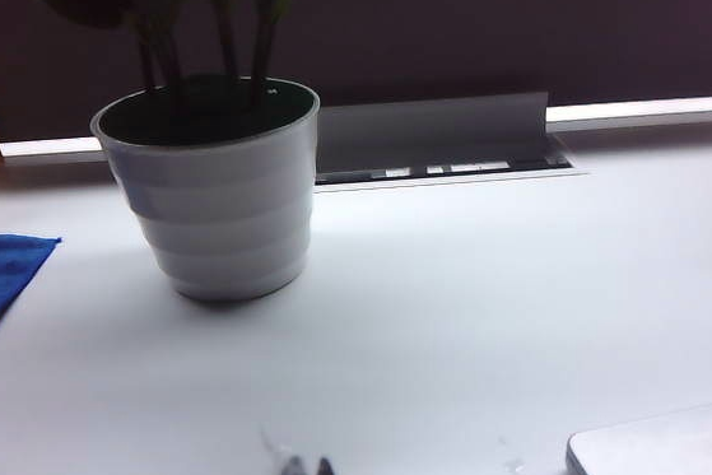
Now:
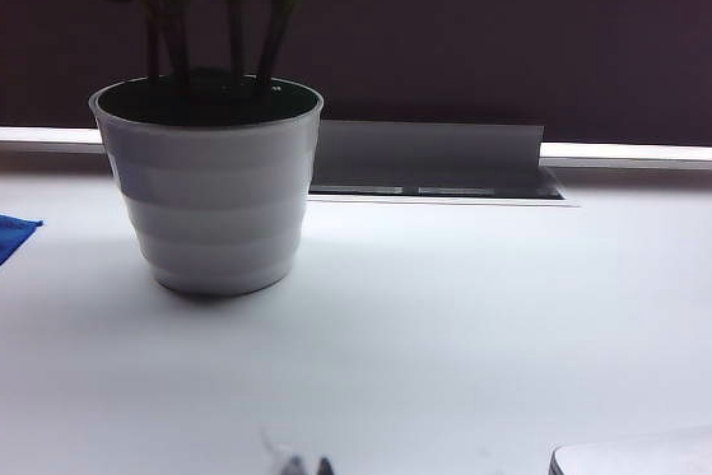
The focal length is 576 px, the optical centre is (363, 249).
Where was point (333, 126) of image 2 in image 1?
[334, 114]
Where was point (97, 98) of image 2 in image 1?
[98, 121]
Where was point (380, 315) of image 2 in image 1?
[393, 307]
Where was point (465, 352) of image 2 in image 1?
[479, 339]
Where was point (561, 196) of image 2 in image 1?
[569, 164]
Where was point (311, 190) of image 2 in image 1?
[318, 181]
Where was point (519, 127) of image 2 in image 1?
[521, 96]
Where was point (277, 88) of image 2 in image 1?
[272, 91]
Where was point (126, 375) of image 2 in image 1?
[154, 388]
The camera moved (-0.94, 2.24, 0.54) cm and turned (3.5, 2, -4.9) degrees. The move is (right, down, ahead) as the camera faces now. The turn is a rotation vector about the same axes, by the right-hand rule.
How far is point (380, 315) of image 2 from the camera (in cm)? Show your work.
In image 1: (393, 307)
Lens distortion: small
Without the rotation = (393, 307) rotated by (-3.5, -2, 4.9) degrees = (366, 344)
Shift in y = 344 - 315 = 29 px
Pixels from centre = 344 - 249 = 95 px
Depth = (focal length * move down - pixels from centre * move ahead) / shift = (576 * 2.24 - 95 * 0.54) / 29 = (1290.24 - 51.3) / 29 = 1238.94 / 29 = 42.7 cm
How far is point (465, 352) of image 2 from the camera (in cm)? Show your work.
In image 1: (479, 339)
Lens distortion: small
Without the rotation = (479, 339) rotated by (-3.5, -2, 4.9) degrees = (450, 384)
Shift in y = 384 - 352 = 32 px
Pixels from centre = 384 - 249 = 135 px
Depth = (focal length * move down - pixels from centre * move ahead) / shift = (576 * 2.24 - 135 * 0.54) / 32 = (1290.24 - 72.9) / 32 = 1217.34 / 32 = 38.0 cm
